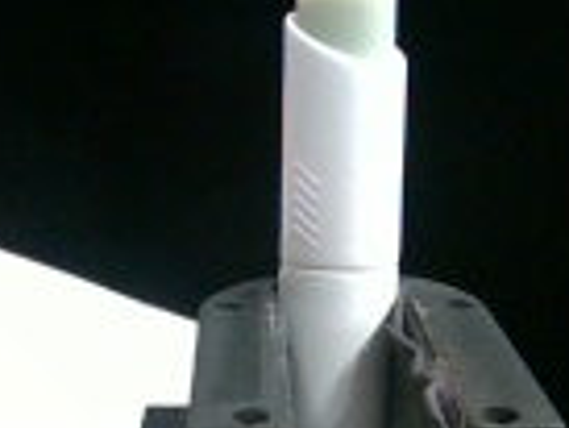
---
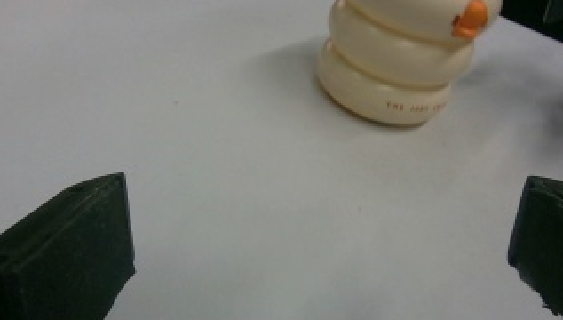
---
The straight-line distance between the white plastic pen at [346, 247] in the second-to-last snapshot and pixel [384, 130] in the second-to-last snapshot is 1.1 cm.
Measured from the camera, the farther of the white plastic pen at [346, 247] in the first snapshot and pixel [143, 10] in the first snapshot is pixel [143, 10] in the first snapshot.
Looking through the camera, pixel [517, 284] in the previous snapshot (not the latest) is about 103.8 cm away.
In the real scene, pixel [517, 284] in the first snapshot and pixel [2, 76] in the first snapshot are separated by 72.0 cm, point to point.
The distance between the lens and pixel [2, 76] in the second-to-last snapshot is 122.6 cm.
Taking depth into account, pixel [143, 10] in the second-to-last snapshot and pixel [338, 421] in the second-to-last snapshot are 109.1 cm apart.
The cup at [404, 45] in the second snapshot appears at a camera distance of 23.5 cm.
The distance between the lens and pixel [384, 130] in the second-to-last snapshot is 8.7 cm.
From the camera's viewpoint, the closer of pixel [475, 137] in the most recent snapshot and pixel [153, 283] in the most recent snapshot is pixel [153, 283] in the most recent snapshot.
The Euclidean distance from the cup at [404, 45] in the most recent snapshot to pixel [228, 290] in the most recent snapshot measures 17.4 cm.
